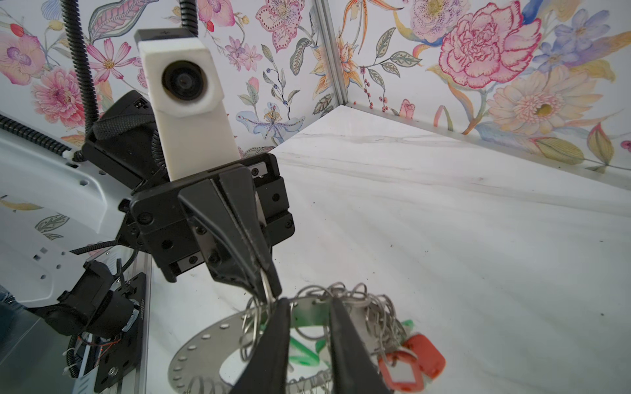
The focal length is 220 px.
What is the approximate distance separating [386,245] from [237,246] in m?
0.313

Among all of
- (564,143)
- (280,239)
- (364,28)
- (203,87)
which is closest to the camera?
(203,87)

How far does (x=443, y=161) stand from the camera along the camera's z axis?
450 mm

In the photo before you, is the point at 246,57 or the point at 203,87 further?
the point at 246,57

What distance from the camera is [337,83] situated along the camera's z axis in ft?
2.564

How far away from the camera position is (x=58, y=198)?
0.670 ft

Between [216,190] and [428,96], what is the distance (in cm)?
57.1

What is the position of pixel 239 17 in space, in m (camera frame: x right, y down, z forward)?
(-0.180, -0.421, 0.588)

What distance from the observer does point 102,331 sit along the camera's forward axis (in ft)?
1.224

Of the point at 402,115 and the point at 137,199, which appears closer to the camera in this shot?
the point at 137,199

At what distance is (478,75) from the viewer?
0.420m

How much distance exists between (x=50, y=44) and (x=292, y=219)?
2.142 feet

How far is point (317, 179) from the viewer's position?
544 millimetres

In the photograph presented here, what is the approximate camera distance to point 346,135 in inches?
25.01

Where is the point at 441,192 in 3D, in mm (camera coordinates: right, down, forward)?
(245, 10, 401)

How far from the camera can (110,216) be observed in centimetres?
21.7

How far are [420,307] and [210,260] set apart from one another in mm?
275
